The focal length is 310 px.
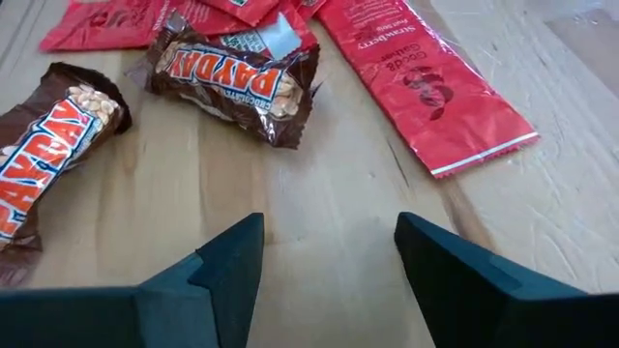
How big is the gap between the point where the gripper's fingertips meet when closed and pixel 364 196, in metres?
0.017

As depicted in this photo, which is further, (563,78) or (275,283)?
(563,78)

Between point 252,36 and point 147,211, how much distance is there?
0.322ft

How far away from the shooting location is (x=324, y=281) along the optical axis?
0.104m

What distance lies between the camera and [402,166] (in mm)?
122

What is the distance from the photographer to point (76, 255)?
0.385 ft

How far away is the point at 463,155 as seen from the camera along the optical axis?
119 millimetres

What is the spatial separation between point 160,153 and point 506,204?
0.139 meters

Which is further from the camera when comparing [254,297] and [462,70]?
[462,70]

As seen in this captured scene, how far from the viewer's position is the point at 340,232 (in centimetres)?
11.2

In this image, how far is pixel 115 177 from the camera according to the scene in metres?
0.134

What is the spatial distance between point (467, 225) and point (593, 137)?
0.065 metres

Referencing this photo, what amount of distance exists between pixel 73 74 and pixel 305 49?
0.330 feet

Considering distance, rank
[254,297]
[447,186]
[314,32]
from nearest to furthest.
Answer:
1. [254,297]
2. [447,186]
3. [314,32]

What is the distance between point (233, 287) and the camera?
0.242 feet

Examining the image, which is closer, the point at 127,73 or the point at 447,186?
the point at 447,186

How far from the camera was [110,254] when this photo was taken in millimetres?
116

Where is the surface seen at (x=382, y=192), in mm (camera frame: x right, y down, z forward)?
(28, 7, 118)

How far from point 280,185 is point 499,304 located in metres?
0.082

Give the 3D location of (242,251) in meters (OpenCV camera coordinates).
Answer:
(-0.016, 0.020, 0.079)

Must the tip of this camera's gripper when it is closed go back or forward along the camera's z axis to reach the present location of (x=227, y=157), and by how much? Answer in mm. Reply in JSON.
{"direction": "forward", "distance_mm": 24}

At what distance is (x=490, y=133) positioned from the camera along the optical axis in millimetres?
122

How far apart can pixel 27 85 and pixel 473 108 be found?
0.227 metres

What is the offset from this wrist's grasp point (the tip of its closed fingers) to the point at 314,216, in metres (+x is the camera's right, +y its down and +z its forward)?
(-0.008, -0.003, 0.007)

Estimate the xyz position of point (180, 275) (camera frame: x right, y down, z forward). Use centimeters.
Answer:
(-2.6, 2.1, 6.5)

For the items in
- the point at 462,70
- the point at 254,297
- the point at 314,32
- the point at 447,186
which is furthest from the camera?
the point at 314,32

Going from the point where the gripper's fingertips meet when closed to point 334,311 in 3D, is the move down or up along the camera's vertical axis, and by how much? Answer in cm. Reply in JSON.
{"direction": "down", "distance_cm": 2.5}
